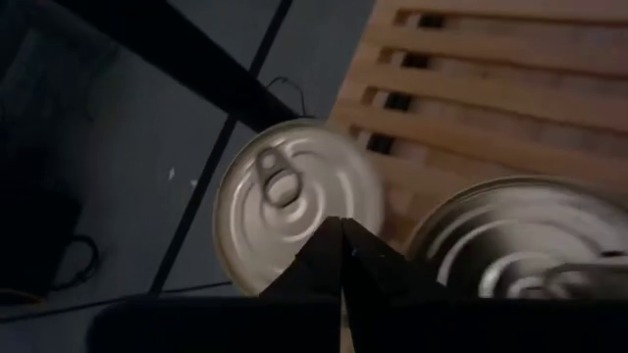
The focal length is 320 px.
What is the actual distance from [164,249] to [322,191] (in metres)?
1.609

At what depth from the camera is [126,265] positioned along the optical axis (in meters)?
1.611

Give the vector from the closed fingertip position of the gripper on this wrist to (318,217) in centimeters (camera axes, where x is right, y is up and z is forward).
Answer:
(-0.9, 0.2, 3.3)

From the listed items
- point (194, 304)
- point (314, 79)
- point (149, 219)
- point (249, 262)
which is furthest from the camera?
point (149, 219)

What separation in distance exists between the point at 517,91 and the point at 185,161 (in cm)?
166.1

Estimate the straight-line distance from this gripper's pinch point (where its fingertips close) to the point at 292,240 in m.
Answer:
0.042

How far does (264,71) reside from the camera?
158.4 centimetres

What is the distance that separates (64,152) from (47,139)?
0.823 feet

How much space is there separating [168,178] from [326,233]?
1.742 metres

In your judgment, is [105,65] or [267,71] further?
[105,65]

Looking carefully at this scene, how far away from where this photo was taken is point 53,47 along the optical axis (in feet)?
7.083

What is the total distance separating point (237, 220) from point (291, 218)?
0.029m

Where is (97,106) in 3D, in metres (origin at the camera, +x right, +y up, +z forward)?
(-1.434, 0.479, 2.065)

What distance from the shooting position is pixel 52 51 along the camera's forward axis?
7.089 feet

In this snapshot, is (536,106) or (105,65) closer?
(536,106)

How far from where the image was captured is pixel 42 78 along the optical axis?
7.153 ft

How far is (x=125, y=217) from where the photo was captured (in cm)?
170.3

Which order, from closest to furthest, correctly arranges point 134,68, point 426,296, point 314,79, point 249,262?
point 426,296, point 249,262, point 314,79, point 134,68

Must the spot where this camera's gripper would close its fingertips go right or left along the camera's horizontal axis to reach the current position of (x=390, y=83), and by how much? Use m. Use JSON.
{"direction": "right", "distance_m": 0.034}

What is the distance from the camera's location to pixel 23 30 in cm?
199.9

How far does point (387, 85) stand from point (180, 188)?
5.215 feet

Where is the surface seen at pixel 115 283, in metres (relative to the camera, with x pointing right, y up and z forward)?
(-1.024, -0.533, 1.603)

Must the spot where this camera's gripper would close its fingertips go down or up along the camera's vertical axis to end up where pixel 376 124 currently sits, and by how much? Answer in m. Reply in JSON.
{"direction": "up", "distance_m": 0.051}

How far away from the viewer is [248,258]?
150 mm

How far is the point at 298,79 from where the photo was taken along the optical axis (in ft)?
4.868

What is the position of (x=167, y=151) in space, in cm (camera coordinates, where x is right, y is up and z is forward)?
(-80.2, 15.0, 170.6)
